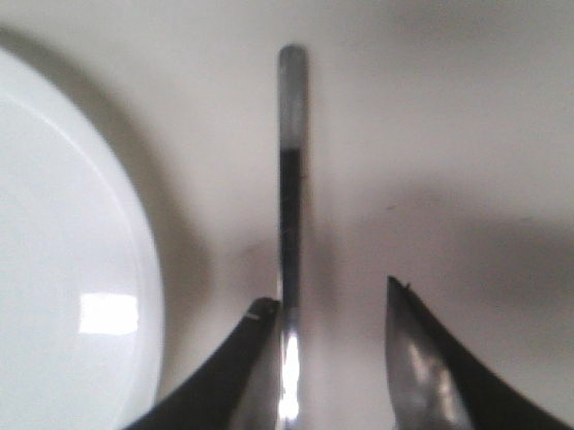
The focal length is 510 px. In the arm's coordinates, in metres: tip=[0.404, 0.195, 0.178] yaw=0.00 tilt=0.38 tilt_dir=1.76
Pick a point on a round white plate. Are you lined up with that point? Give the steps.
Round white plate: at (81, 299)
Going straight down, the gripper lands at: (352, 291)
Offset right in the picture ≈ -0.088 m
Offset up in the picture ≈ 0.001 m
Picture right, in the arm's axes = (cos(yaw), sin(yaw)) = (cos(0.00), sin(0.00)) = (1.000, 0.000)
Picture up, in the arm's axes = (-sin(yaw), cos(yaw)) = (0.000, 1.000)
Move = offset right × picture right + offset up × picture up = -0.088 × (1.000, 0.000) + 0.001 × (0.000, 1.000) = (-0.088, 0.001) m
Target = tip + move = (0.404, 0.195) + (-0.088, 0.001) = (0.316, 0.196) m
Distance to move = √((-0.088)² + 0.001²) = 0.088 m
Lined up (within 0.02 m)? 0.088 ≥ 0.02, so no
